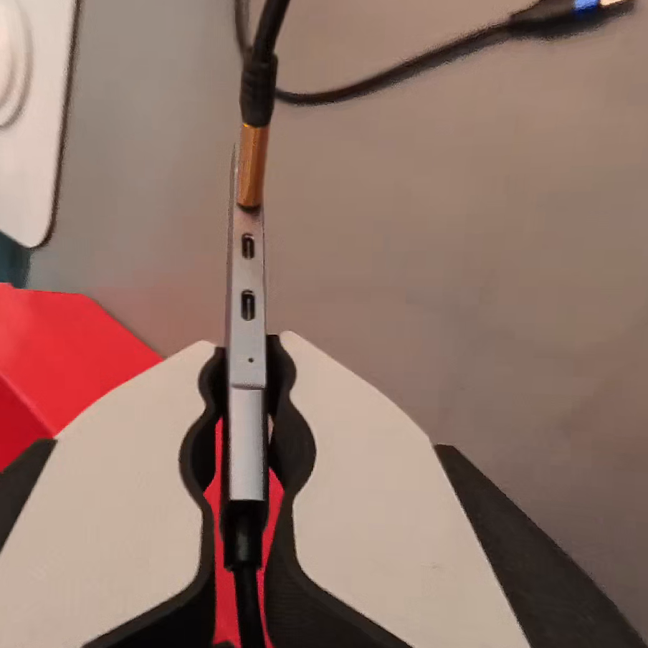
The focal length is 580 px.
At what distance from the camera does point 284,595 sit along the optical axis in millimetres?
71

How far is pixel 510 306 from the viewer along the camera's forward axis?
214 millimetres

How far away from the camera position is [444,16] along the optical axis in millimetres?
224

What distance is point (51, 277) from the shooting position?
1.263 feet

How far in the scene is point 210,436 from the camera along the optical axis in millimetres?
98

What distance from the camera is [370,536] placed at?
3.04 inches

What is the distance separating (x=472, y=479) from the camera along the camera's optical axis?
3.54 inches

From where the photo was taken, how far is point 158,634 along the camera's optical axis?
0.062 meters

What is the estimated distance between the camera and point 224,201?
289mm

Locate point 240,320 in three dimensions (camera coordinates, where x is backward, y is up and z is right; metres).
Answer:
(-0.119, 0.000, -0.018)
